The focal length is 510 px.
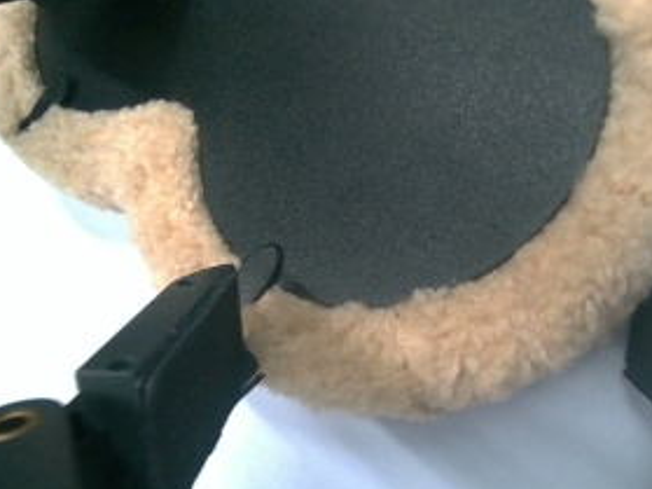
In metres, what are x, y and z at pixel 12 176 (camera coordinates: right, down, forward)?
(-0.109, -0.024, 0.194)

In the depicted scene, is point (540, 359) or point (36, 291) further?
point (36, 291)

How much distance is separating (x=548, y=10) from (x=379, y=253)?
5.7 cm

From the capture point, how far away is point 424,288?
0.082 m

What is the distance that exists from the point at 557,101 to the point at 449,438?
0.240 feet

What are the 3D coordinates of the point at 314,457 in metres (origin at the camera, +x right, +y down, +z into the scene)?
(-0.003, 0.051, 0.120)

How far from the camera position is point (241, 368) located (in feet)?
0.282

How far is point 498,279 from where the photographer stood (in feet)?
0.248

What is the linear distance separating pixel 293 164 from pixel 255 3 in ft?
0.129

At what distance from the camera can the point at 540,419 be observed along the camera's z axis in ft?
0.335

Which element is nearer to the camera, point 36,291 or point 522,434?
point 522,434

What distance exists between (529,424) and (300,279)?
0.058 meters

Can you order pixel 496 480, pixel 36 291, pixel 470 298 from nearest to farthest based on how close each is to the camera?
1. pixel 470 298
2. pixel 496 480
3. pixel 36 291

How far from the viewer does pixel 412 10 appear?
9.3cm

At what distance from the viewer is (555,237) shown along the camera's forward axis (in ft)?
0.251

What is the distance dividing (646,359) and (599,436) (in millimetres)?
28

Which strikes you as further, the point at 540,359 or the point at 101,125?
the point at 101,125

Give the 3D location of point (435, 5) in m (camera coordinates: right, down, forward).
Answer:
(0.020, -0.043, 0.091)

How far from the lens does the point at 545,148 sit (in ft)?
0.286

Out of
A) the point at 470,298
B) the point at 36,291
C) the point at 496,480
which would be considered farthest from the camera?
the point at 36,291

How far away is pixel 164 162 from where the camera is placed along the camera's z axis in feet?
0.354

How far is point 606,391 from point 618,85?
0.061 metres

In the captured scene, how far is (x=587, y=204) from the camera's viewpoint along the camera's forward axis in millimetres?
81
